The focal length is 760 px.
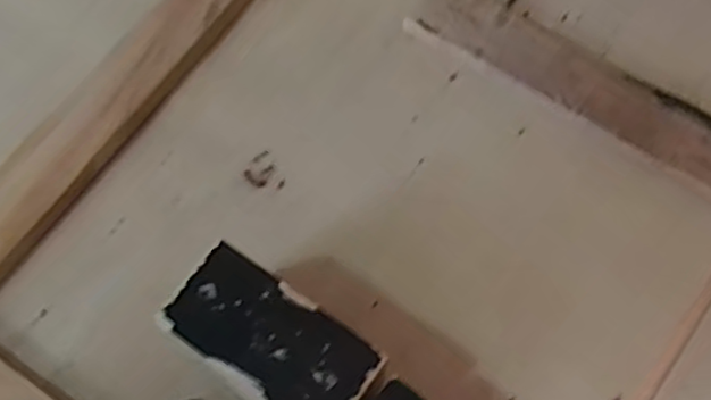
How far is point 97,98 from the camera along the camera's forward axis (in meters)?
0.56

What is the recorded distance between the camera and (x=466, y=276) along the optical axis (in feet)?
1.68

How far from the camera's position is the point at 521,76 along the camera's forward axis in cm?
55.4

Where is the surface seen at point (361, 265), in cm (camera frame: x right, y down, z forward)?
(0.5, 4.5, 51.7)

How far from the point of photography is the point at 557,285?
507 millimetres

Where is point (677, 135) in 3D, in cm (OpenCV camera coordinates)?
(22.4, -4.4, 52.4)

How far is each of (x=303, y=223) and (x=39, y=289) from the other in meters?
0.18

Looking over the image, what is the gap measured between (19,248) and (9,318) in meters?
0.05

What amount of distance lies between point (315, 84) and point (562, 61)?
7.18 inches

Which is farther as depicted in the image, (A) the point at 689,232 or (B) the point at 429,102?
(B) the point at 429,102

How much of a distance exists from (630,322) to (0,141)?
46.6cm

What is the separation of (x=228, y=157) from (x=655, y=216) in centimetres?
30.4

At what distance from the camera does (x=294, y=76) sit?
1.907 feet

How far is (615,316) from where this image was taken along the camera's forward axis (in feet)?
1.63

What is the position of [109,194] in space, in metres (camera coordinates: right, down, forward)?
(-0.176, -0.003, 0.549)

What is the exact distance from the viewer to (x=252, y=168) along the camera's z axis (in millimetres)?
556

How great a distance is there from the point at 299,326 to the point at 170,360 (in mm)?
118

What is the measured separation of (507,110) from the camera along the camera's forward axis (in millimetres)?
550

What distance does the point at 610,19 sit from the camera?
59.0cm
